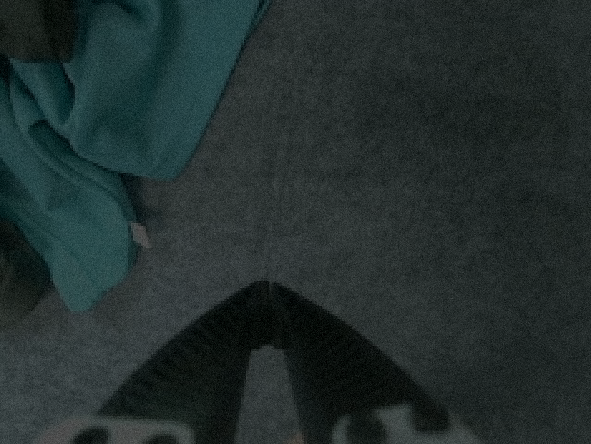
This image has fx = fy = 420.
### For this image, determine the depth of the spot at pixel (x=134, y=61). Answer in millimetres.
182 mm

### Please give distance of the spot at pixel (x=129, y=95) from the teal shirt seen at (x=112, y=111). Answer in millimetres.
11 mm

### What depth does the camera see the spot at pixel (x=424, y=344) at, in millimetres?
239 mm

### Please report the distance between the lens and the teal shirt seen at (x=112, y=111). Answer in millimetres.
185 mm

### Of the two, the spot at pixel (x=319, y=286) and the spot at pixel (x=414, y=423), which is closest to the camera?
the spot at pixel (x=414, y=423)

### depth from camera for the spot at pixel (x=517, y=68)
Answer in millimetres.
204 mm

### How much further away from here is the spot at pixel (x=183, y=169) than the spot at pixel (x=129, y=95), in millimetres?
31 mm

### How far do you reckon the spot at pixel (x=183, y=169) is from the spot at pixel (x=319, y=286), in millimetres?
98 mm

